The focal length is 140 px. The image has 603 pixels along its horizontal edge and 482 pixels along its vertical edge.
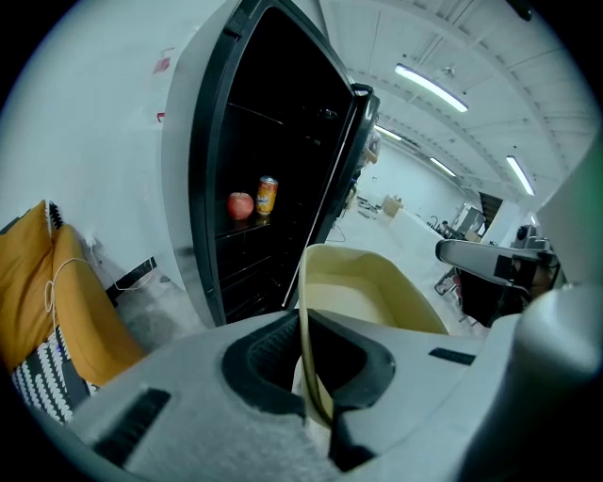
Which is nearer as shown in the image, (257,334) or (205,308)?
(257,334)

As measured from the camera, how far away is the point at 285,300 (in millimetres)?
716

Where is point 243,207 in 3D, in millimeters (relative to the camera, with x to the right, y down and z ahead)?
(-159, -91, 368)

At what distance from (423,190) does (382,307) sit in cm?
628.2

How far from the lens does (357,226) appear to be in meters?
2.78

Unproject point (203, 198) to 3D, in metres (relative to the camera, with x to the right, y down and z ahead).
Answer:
(-0.129, -0.056, 0.160)

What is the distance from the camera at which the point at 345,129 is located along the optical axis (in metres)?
0.32

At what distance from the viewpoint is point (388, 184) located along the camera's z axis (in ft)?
15.15

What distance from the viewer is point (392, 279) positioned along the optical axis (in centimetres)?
15.8

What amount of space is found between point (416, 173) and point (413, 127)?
1867mm

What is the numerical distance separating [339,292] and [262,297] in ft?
2.28

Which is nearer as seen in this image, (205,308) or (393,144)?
(205,308)

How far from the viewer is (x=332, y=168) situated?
1.229 feet

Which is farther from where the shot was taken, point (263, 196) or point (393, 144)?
point (393, 144)

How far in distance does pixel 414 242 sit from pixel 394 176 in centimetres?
334.1

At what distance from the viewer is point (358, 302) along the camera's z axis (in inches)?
6.21

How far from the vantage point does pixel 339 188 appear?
402 mm
